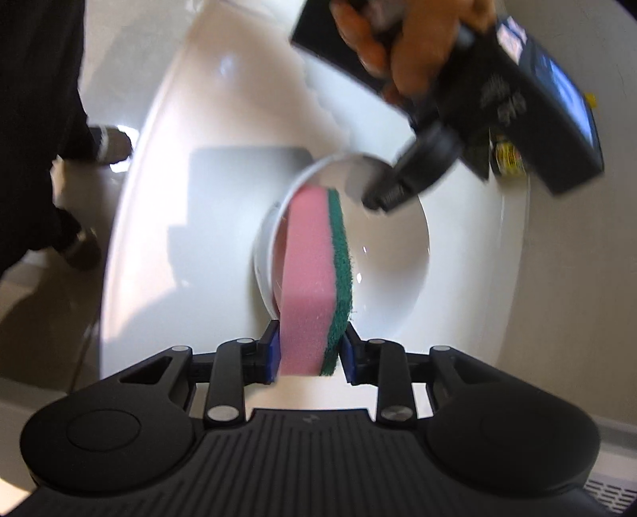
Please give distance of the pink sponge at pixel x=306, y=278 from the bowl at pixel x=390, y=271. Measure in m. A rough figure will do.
0.13 meters
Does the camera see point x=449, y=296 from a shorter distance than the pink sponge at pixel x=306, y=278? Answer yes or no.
no
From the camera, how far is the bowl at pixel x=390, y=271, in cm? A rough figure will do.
23 centimeters
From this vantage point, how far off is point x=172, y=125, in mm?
152 millimeters
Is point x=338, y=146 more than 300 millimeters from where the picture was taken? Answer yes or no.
no
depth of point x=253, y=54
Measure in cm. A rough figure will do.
17 centimeters
